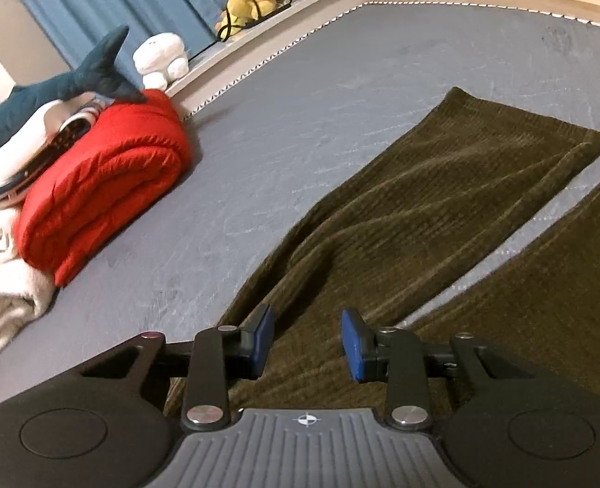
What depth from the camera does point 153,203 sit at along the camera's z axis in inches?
33.03

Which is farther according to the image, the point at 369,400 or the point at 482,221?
the point at 482,221

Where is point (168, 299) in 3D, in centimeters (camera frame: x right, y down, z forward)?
(-20.7, 8.8, 51.7)

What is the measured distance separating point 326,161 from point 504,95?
0.951ft

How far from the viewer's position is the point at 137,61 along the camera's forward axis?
3.698 feet

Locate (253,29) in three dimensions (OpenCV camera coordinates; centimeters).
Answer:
(-18.1, -80.7, 113.1)

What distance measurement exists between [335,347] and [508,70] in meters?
0.484

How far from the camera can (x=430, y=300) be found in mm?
282

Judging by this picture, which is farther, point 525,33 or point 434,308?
point 525,33

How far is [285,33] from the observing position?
1.159 metres

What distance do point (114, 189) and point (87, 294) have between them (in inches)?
10.55

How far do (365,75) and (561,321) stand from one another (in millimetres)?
630

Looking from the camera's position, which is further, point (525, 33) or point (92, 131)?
point (92, 131)

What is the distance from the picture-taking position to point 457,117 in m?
0.390

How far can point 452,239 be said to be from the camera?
11.57 inches

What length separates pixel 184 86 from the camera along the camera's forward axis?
3.856 ft

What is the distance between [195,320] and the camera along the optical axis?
0.447 m

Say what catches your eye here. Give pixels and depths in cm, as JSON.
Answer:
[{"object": "shark plush", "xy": [43, 101], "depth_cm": 75.0}, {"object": "grey bed", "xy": [357, 74], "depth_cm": 68.6}, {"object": "rolled red blanket", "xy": [102, 185], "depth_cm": 74.7}]
